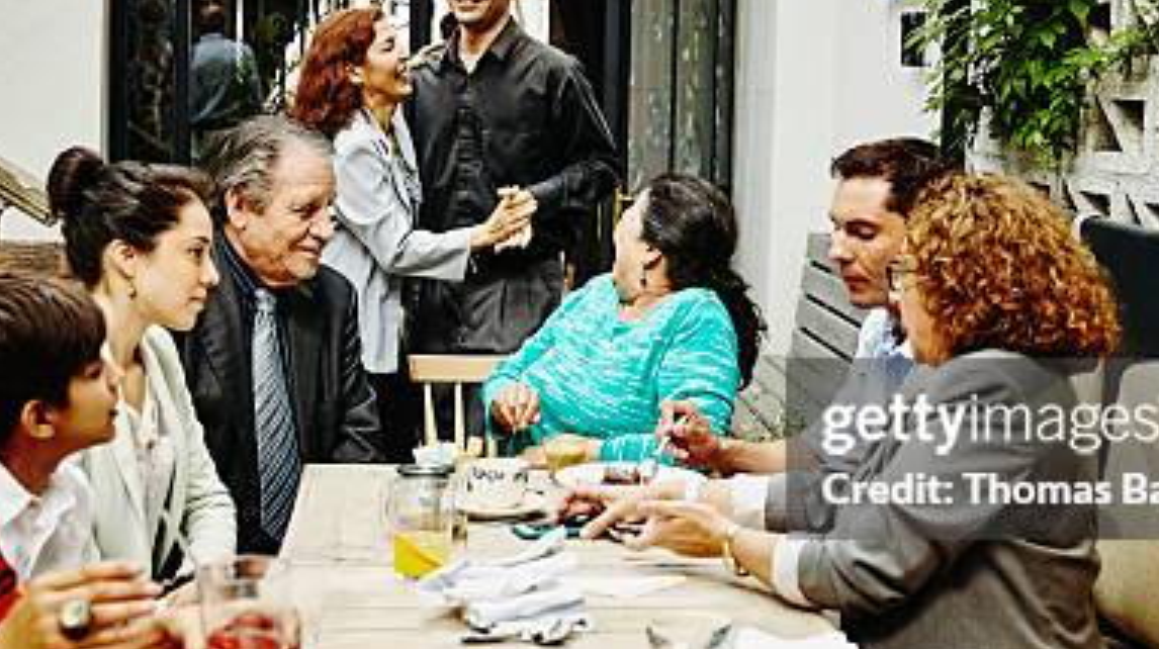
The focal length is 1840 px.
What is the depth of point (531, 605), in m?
2.25
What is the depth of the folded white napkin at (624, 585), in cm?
244.5
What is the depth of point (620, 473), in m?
2.88
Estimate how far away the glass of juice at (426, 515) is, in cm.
253.8
